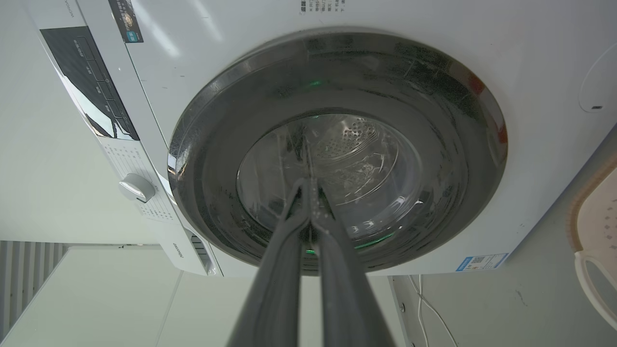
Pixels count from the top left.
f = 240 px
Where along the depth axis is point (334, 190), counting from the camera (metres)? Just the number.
0.466
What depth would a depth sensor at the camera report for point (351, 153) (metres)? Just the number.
0.410
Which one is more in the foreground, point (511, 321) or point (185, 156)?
point (185, 156)
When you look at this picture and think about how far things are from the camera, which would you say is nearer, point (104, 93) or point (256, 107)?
point (256, 107)
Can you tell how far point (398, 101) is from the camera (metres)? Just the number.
0.276
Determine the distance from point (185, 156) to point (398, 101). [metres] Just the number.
0.277
